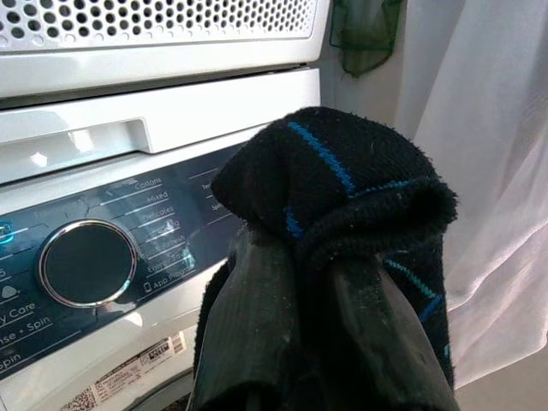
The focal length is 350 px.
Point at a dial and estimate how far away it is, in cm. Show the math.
Location: (87, 265)
Edges: (86, 219), (86, 307)
Apparent size = 307 − 219 = 88 px
Real size ≈ 5.5 cm
Distance = focal length × real size ÷ apparent size = 350 × 5.5 ÷ 88 = 21.9 cm
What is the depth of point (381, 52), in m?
0.405
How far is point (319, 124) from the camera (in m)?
0.071
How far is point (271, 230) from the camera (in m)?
0.076
